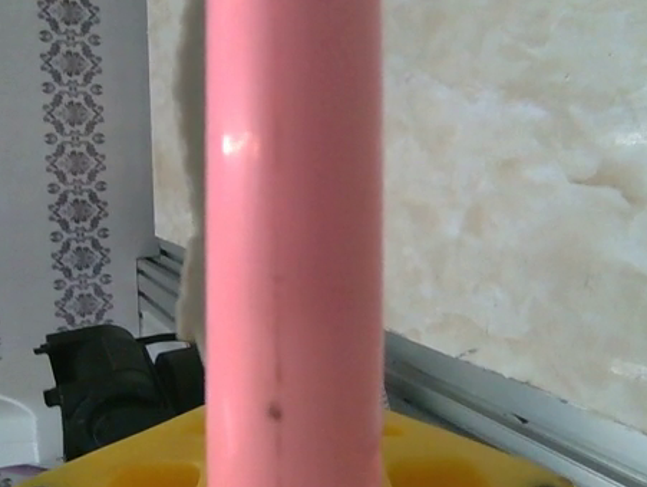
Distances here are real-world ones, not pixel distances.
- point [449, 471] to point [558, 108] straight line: 17.5 cm
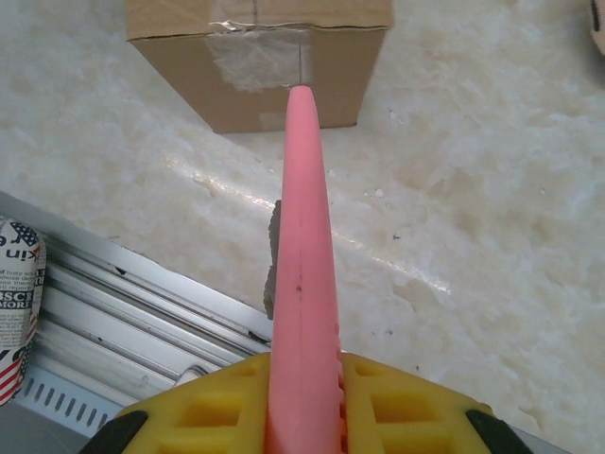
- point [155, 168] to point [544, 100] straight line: 36.9 cm
